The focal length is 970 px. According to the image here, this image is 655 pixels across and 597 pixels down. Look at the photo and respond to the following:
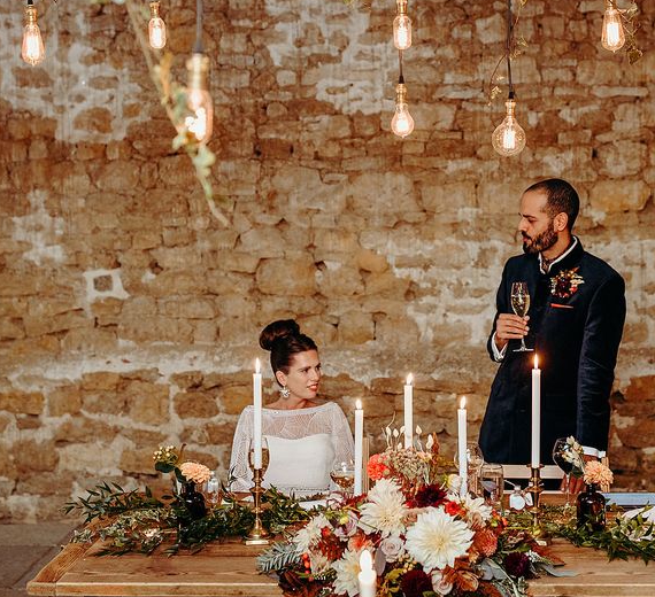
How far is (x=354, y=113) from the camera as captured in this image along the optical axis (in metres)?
5.30

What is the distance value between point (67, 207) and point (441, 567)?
3.72m

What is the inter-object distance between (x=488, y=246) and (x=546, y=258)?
3.88 ft

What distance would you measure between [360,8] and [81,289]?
7.29 ft

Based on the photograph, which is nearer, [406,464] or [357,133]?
[406,464]

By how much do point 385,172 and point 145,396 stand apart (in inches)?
72.9

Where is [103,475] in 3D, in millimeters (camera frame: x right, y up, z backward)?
(-1278, -1014, -5563)

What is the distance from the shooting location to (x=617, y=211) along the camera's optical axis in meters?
5.21

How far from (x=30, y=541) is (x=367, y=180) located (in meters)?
2.69

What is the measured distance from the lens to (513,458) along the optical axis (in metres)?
4.14

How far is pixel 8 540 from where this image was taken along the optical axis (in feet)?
17.4

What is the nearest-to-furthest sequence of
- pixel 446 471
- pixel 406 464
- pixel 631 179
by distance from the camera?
pixel 406 464 → pixel 446 471 → pixel 631 179

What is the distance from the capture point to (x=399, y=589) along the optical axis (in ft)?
8.03

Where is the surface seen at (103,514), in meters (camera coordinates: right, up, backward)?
(-0.73, -0.71, -3.20)

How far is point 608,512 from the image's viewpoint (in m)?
3.09

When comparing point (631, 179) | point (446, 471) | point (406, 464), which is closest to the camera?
point (406, 464)

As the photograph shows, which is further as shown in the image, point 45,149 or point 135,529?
point 45,149

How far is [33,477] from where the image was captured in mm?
5593

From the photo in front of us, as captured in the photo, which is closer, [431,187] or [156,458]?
[156,458]

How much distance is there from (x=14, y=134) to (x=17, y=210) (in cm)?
43

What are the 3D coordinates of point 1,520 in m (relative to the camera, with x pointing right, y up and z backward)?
(-1.88, -1.28, -5.62)

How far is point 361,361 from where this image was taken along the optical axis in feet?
17.7

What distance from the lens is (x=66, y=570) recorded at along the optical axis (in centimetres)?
281
